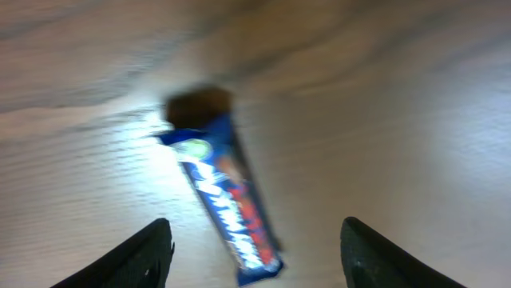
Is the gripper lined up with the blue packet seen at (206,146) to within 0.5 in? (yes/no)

No

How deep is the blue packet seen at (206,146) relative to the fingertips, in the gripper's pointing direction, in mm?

43 mm

